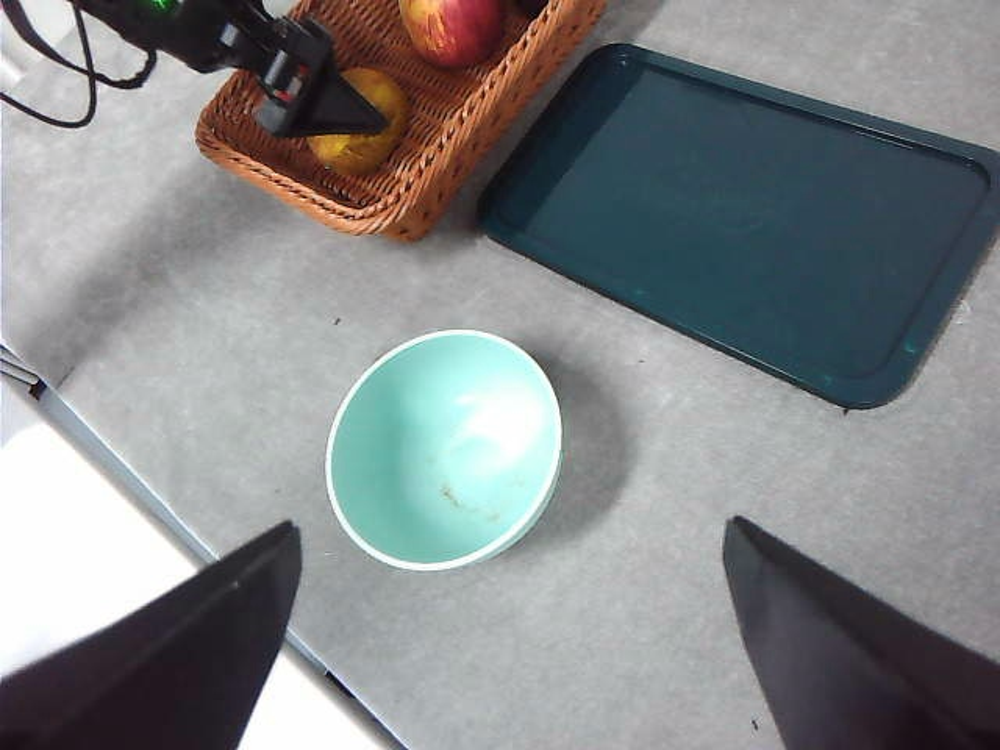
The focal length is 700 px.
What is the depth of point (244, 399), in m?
0.448
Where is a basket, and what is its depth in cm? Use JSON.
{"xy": [463, 108], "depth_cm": 40.7}
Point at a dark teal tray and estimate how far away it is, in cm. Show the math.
Pixel: (792, 230)
Opposite edges: (549, 108), (955, 297)
Apparent size = sqrt((955 - 549)**2 + (297 - 108)**2) = 448 px
Actual size ~ 26.5 cm
Distance from the camera = focal length * actual size / apparent size = 700 * 26.5 / 448 = 41.4 cm
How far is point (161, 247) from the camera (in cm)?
52.5
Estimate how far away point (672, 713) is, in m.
0.314
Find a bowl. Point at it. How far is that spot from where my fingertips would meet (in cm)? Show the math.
Where the fingertips would meet: pixel (518, 542), depth ~ 12.3 cm
Bowl: pixel (446, 436), depth ~ 39.6 cm
Forward = object depth - fingertip depth = 39.6 - 12.3 = 27.3 cm
Right of the fingertips ~ -3.8 cm
Down from the fingertips ~ 0.6 cm
Straight-line distance = sqrt(forward**2 + right**2 + down**2) = sqrt(27.3**2 + (-3.8)**2 + 0.6**2) = 27.6 cm
